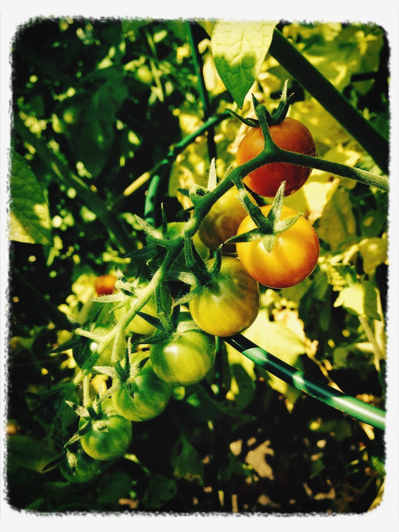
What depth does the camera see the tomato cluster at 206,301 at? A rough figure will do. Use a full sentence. From where the picture was taken, the tomato cluster at 206,301 is about 17 cm away.
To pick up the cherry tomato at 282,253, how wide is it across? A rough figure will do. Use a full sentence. For the cherry tomato at 282,253, the width is 3 cm.
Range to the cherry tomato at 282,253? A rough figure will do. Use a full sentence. From the lens, the cherry tomato at 282,253 is about 16 cm away.
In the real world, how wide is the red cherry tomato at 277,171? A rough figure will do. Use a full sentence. The breadth of the red cherry tomato at 277,171 is about 3 cm.
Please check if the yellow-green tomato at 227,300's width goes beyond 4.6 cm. No
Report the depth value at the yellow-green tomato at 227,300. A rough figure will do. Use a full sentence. Along the camera's viewing axis, the yellow-green tomato at 227,300 is 16 cm out.
